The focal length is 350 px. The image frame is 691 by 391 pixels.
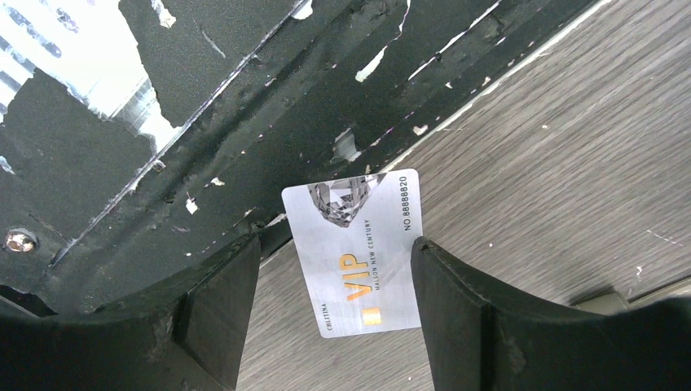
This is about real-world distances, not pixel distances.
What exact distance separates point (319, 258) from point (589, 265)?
121 millimetres

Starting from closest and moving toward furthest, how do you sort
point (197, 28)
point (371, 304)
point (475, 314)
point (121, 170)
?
point (475, 314) < point (197, 28) < point (121, 170) < point (371, 304)

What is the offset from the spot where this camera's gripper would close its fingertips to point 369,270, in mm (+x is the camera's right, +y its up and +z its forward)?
(16, -13, 9)

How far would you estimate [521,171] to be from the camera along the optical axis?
0.136 metres

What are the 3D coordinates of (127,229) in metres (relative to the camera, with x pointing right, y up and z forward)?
(-0.090, -0.012, 0.148)

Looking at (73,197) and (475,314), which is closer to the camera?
(475,314)

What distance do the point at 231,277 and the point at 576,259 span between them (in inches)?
5.76

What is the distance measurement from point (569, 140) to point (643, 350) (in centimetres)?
11.0

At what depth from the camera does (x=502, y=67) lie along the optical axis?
0.387ft

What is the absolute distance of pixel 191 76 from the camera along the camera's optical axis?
0.381 feet

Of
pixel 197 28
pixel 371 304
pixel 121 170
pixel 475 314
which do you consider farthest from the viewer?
pixel 371 304

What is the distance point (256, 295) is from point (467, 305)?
10.9 cm

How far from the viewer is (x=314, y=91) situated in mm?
122

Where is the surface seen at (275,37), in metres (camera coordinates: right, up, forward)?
(-0.021, 0.052, 0.113)

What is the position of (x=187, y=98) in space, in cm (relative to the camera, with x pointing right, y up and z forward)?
(-5.3, 3.5, 12.0)

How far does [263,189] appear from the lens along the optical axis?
0.457 ft

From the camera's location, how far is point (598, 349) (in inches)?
1.84

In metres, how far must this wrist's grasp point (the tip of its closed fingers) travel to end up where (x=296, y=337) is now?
0.063

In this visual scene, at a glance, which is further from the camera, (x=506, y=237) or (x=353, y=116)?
(x=506, y=237)

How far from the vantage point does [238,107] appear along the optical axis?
0.124 metres

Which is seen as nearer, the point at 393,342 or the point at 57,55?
the point at 57,55

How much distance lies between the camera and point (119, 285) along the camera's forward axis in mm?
162

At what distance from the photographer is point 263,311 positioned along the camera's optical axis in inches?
6.69

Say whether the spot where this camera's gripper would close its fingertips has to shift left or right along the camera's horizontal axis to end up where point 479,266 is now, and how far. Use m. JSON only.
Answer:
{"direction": "right", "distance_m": 0.065}

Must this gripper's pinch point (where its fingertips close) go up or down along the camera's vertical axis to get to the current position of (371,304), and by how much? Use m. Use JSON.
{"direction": "down", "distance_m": 0.032}

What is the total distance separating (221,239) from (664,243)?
191 mm

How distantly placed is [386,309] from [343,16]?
0.127 metres
